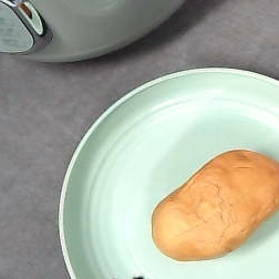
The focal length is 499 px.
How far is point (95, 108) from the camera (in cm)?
39.4
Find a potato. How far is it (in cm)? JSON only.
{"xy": [221, 204], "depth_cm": 29.5}
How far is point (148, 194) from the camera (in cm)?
35.9
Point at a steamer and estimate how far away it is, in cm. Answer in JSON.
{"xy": [95, 1], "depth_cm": 32.0}
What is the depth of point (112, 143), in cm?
36.5
